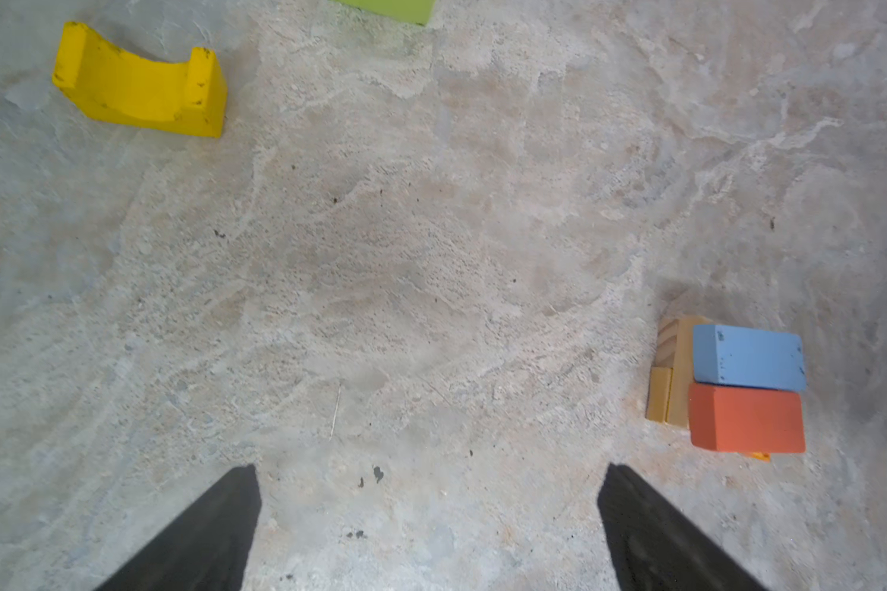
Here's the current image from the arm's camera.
- which way do i move the gripper sideways to get away from the orange block at pixel (x=740, y=419)?
- left
- Gripper fingertips to the blue block at pixel (x=740, y=357), straight line: more than 40 centimetres? (yes/no)
- no
